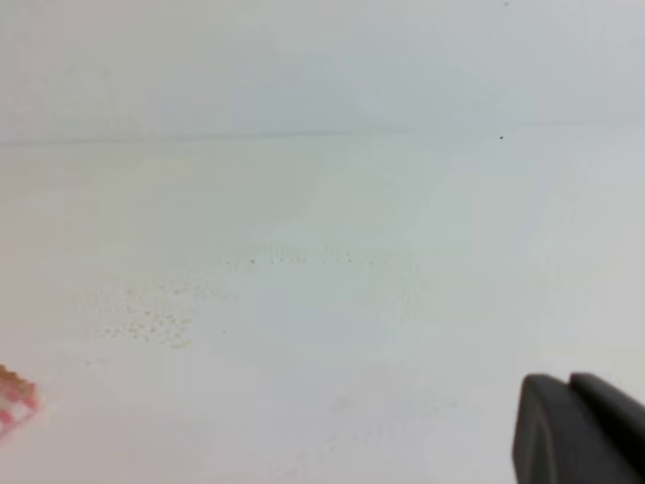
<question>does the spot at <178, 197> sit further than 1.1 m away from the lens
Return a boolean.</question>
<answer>False</answer>
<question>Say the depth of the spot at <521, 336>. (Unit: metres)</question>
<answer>0.323</answer>
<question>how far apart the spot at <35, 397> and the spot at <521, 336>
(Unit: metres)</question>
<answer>0.247</answer>
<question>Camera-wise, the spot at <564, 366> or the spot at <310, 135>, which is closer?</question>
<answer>spot at <564, 366></answer>
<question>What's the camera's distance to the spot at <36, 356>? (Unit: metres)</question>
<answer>0.325</answer>
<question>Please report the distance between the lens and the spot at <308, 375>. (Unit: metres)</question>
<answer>0.309</answer>
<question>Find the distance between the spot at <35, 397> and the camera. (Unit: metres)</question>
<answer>0.301</answer>
